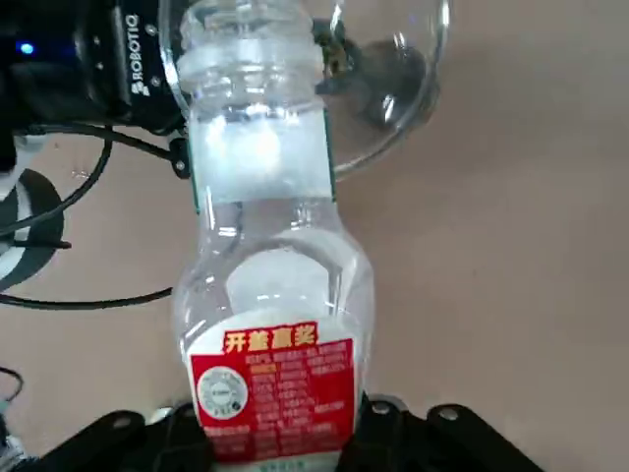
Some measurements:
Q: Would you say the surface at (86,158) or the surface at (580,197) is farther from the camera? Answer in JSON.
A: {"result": "surface at (86,158)"}
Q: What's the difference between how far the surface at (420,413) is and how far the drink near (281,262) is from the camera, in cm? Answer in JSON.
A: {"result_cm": 48.8}
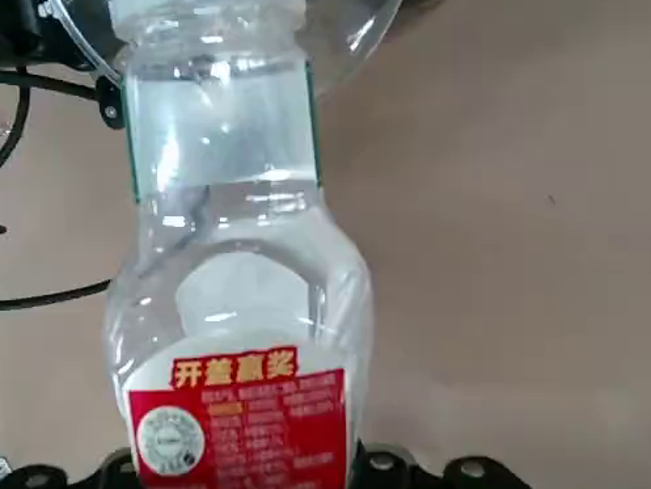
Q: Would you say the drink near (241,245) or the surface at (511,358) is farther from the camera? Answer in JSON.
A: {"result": "surface at (511,358)"}
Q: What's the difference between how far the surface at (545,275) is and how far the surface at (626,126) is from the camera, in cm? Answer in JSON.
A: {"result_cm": 7.9}
